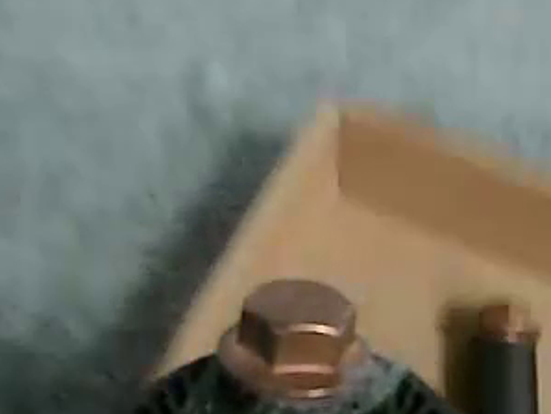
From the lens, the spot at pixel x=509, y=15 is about 34.3 cm away.
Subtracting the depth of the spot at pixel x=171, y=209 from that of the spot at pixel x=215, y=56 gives 4.4 cm.
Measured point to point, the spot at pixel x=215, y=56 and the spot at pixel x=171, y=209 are 7.3 cm apart.
